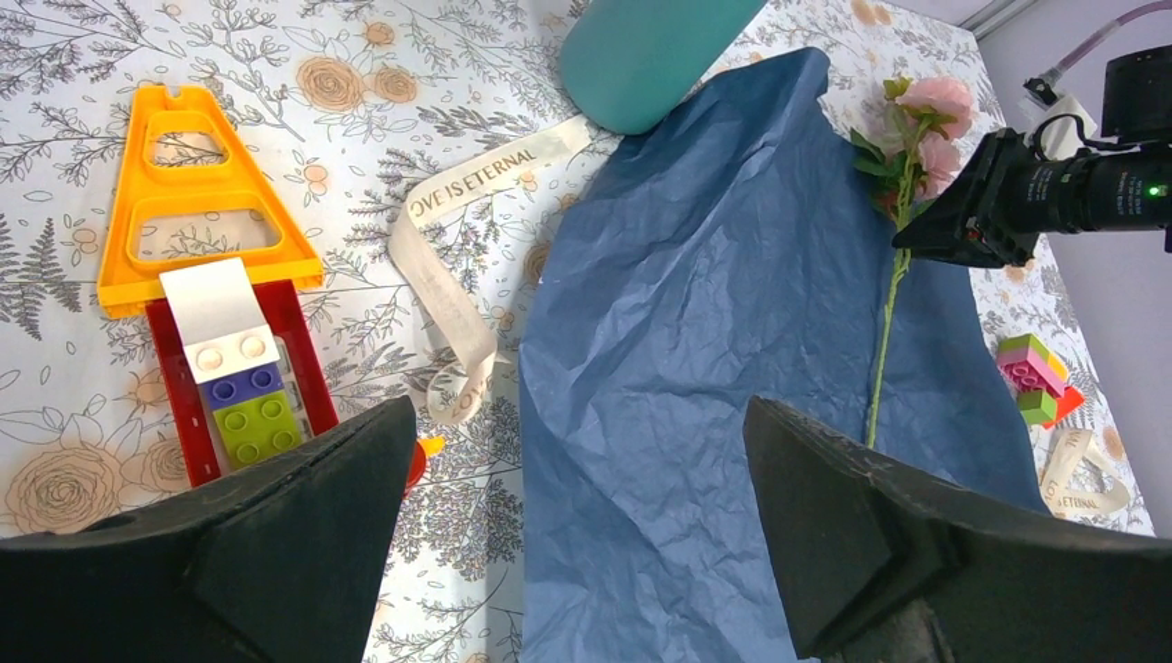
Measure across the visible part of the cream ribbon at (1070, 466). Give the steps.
Physical span: about 9.1 cm
Endpoints: (1058, 440), (1095, 515)
Span in the image = sqrt((1095 - 1058)^2 + (515 - 440)^2) = 84 px
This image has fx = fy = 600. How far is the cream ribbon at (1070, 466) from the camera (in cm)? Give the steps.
Distance from the camera = focal length * physical span / span in the image = 600 * 9.1 / 84 = 65.0 cm
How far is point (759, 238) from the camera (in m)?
0.483
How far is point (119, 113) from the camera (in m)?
0.315
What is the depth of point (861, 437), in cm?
50.3
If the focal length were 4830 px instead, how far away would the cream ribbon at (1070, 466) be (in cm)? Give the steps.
Distance from the camera = focal length * physical span / span in the image = 4830 * 9.1 / 84 = 523.2 cm
